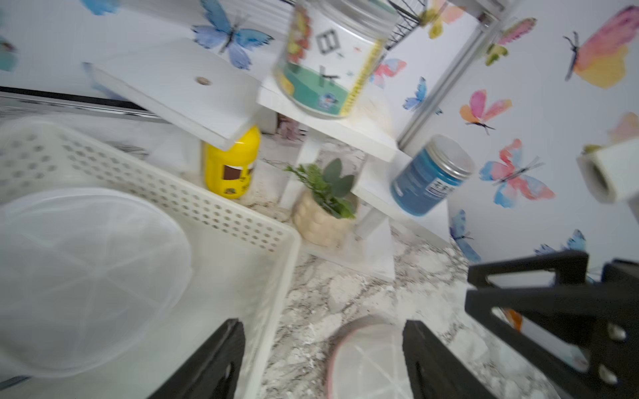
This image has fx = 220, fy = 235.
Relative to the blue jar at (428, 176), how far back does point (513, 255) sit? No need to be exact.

About 270 mm

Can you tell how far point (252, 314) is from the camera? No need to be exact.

About 301 mm

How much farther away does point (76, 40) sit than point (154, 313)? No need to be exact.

About 108 mm

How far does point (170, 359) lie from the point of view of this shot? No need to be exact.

About 243 mm

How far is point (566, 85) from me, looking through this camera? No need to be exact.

About 444 mm

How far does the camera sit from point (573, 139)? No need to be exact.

About 441 mm

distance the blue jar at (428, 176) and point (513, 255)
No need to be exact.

About 451 mm

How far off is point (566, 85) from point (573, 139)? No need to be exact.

About 102 mm

